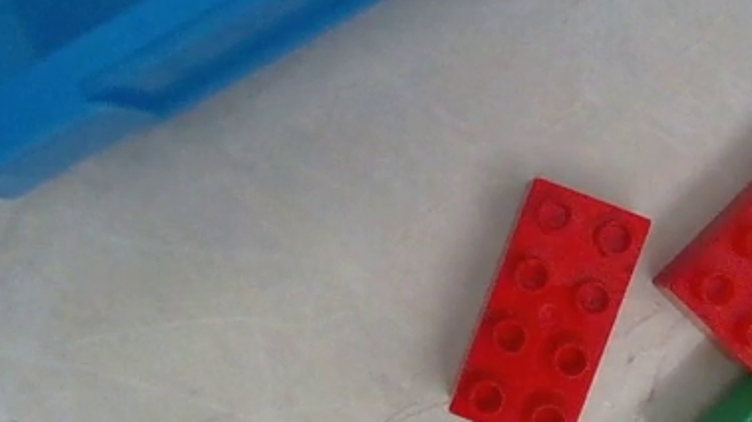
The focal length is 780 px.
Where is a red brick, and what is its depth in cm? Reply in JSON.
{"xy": [552, 313], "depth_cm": 19.7}
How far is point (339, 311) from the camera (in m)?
0.216
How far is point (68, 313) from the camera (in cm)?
21.7
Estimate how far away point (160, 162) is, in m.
0.217
